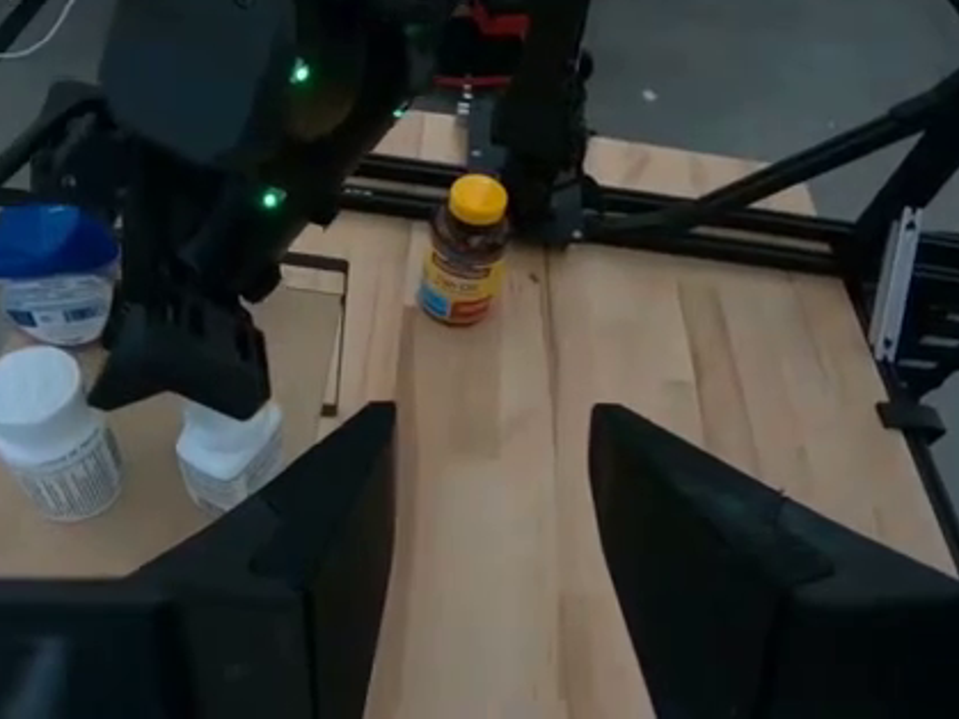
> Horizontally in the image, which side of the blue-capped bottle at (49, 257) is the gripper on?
Right.
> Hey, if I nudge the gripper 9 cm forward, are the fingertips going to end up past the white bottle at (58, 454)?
No.
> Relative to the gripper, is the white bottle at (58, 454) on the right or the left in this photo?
Left.
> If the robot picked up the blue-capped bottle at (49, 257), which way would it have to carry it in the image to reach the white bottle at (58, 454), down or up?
Down.
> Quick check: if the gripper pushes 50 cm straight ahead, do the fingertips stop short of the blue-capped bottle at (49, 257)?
No.
